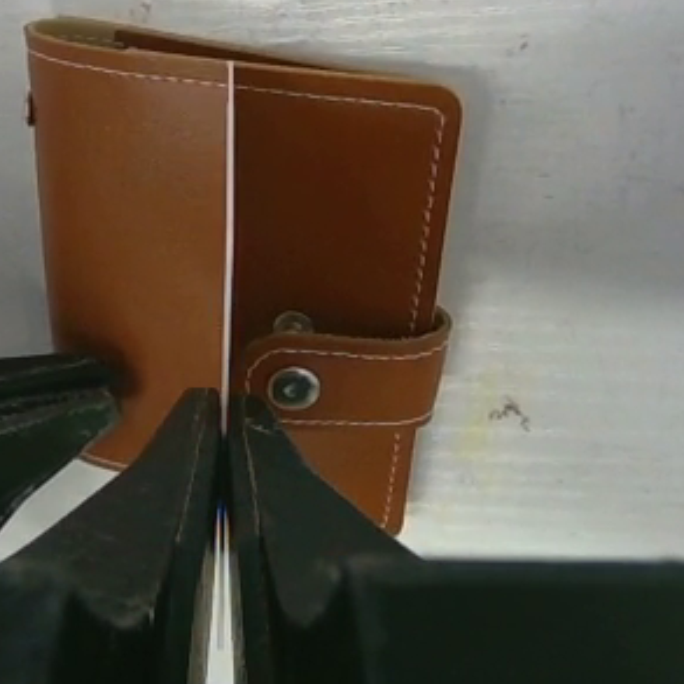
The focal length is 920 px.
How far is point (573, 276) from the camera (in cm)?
16.5
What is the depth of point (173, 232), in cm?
17.3
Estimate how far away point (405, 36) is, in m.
0.154
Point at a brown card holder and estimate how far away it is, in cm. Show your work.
Pixel: (320, 295)
Endpoints: (42, 238), (444, 313)
Size in the image = √((444 - 42)² + (313 - 238)²) = 409 px
Real size ≈ 8.1 cm
Distance from the camera = focal length · real size / size in the image = 920 · 8.1 / 409 = 18.2 cm
